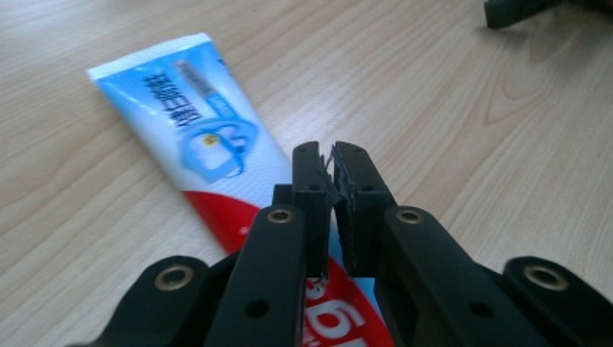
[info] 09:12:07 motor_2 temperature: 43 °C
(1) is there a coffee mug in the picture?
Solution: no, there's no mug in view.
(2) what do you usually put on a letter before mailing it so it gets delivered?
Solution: a stamp and an address
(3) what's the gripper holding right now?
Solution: it doesn't look like it's holding anything, the fingers are just closed in front of the tube.
(4) Need depth of the tube located at (197,130) from the camera. I need it in cm.
Solution: It's roughly 12.1 cm from the lens.
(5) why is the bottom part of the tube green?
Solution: it's not green, that part of the tube is mostly red.
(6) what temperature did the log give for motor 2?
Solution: 43 °C
(7) If I'm looking through this camera, how far away is the point at (479,153)? I need it in cm.
Solution: 16.9 cm or so.
(8) What's the distance from my viewpoint to the point at (41,255)? I need it in cm.
Solution: About 11.9 cm from the camera.
(9) Tell me the distance from the camera to the point at (607,193). I need it in cm.
Solution: Its depth is about 17.2 cm.
